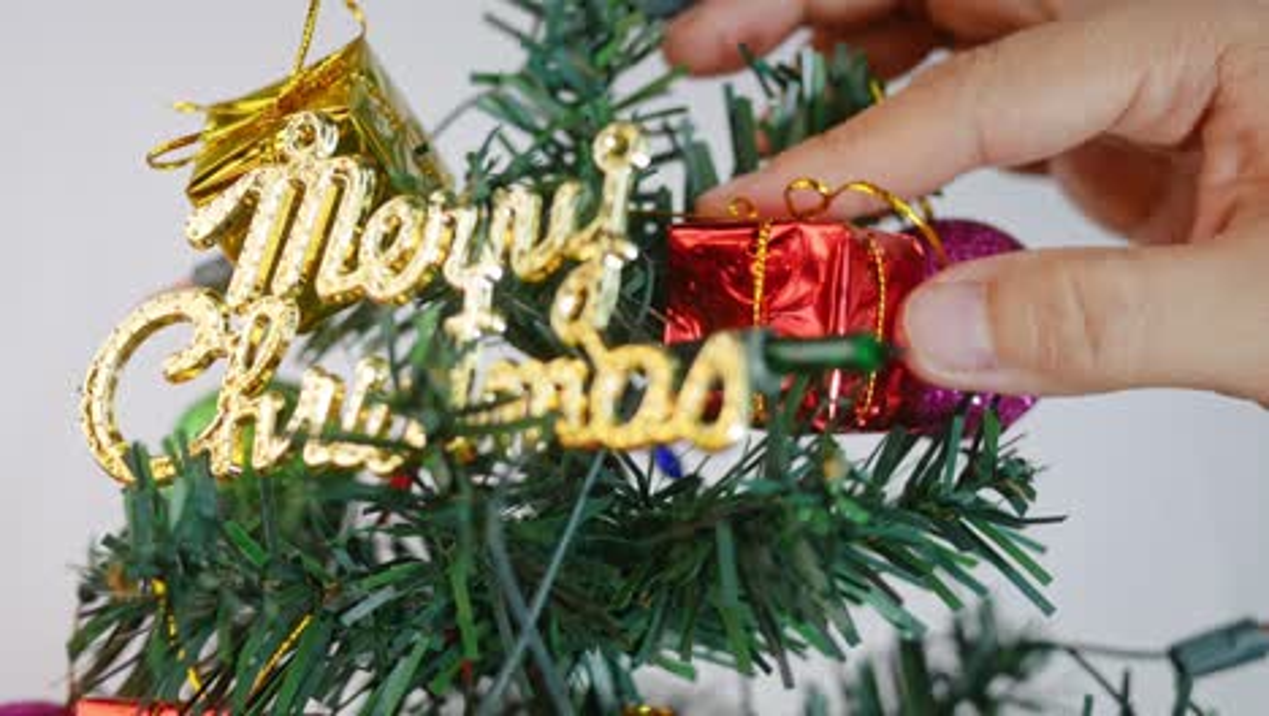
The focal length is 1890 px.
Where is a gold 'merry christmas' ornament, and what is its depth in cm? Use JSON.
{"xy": [397, 269], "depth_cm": 24.0}
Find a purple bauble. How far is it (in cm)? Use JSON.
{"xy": [947, 400], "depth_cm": 26.1}
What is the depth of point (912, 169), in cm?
28.8
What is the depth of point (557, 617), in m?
0.22
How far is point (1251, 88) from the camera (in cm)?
27.4
